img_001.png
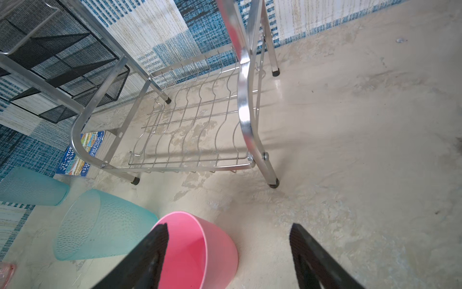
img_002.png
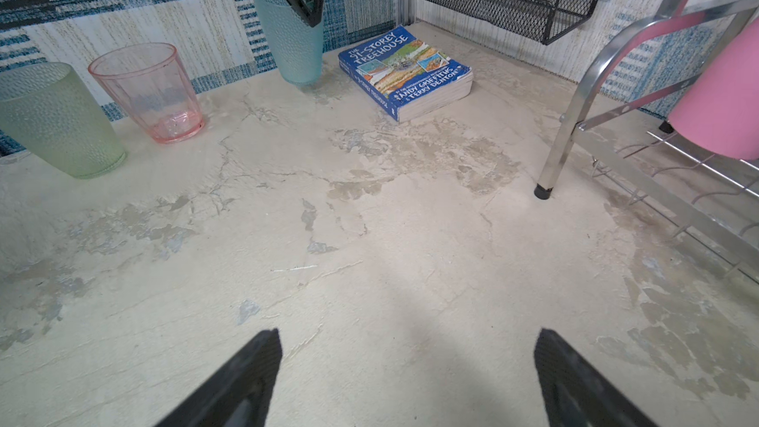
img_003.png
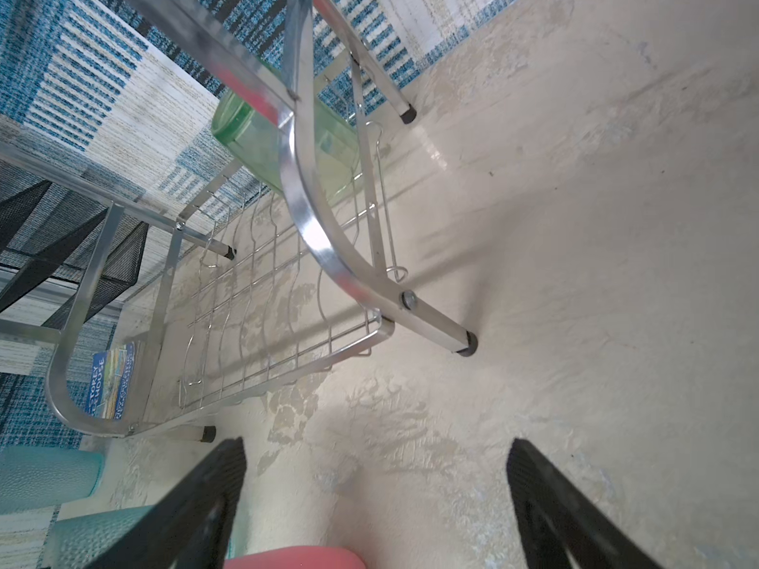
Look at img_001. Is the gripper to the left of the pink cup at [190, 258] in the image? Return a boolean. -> false
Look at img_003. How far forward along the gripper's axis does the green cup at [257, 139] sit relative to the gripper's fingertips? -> around 7.1 inches
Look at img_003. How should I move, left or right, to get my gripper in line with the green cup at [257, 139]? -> left
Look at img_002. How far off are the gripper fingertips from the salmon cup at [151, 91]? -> around 15.5 inches
